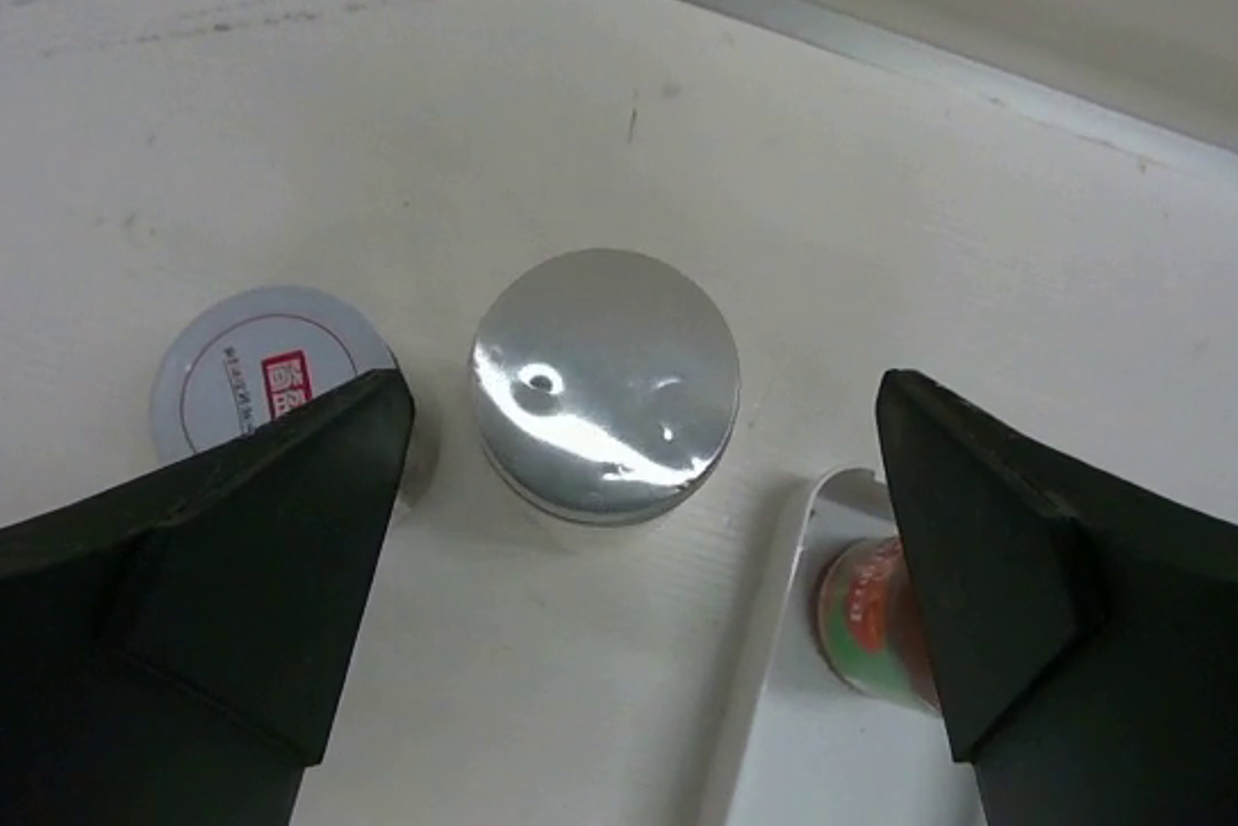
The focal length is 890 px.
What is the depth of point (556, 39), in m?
0.383
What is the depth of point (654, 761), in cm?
29.7
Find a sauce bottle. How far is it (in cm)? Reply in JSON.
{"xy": [875, 617], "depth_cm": 24.6}
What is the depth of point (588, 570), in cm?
31.4
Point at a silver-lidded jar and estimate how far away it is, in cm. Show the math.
Pixel: (606, 383)
Edge pixels: (605, 249), (605, 524)
Apparent size = 524 - 249 = 275 px
Physical size: about 5.8 cm
Distance = focal length * physical size / apparent size = 890 * 5.8 / 275 = 18.8 cm
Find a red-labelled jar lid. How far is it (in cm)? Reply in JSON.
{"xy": [274, 383], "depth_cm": 23.0}
